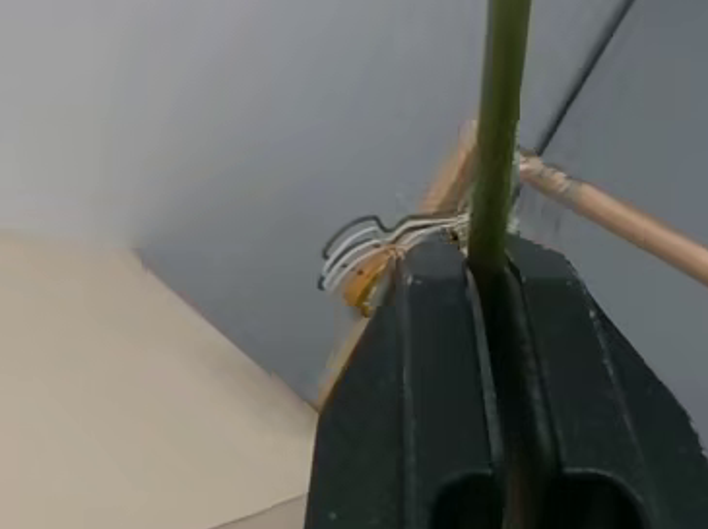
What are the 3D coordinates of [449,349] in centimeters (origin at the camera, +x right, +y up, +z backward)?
(0.9, -0.8, -6.9)

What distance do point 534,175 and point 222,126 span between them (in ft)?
1.11

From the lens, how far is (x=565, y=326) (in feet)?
0.23

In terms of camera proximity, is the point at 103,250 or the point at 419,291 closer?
the point at 419,291

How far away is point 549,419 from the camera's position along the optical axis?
0.208ft

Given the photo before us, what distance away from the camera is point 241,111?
82.6cm

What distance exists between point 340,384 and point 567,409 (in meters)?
0.02

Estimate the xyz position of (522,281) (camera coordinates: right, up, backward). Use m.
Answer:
(0.017, -0.002, -0.076)

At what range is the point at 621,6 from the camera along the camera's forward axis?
49.13 inches

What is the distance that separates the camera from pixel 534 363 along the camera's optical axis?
68mm

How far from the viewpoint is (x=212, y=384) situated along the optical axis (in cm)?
70.8

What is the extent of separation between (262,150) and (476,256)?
82.2cm

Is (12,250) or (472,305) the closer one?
(472,305)

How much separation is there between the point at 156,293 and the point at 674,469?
81.6 centimetres

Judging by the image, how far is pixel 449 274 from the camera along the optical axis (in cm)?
8.0

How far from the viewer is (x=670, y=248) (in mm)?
627

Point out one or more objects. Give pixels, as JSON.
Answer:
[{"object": "wire", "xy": [507, 41]}]
